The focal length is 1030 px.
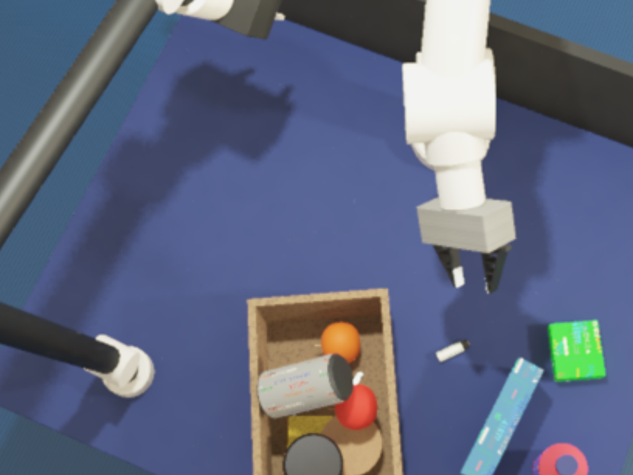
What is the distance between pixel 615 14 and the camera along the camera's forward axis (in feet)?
7.989

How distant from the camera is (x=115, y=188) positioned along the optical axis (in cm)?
168.4

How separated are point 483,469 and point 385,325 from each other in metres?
0.239

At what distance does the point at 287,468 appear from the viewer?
4.742 ft

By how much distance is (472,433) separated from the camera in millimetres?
1518

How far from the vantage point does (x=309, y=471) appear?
144.5 centimetres

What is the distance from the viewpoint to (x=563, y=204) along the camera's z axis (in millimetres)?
1610

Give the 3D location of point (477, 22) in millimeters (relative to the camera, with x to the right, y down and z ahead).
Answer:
(188, -252, 1196)

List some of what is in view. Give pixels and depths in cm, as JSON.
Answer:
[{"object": "bottle", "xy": [559, 471], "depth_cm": 136.4}, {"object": "can", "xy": [312, 464], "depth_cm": 144.8}, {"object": "coaster", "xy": [356, 446], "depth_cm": 148.7}, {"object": "box", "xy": [500, 424], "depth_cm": 142.8}]

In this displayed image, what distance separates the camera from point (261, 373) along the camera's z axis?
4.890 ft

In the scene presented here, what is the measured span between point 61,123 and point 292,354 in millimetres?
633

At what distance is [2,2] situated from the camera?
2584 millimetres

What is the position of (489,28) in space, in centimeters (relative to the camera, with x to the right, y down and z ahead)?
(25.3, -30.6, 149.5)
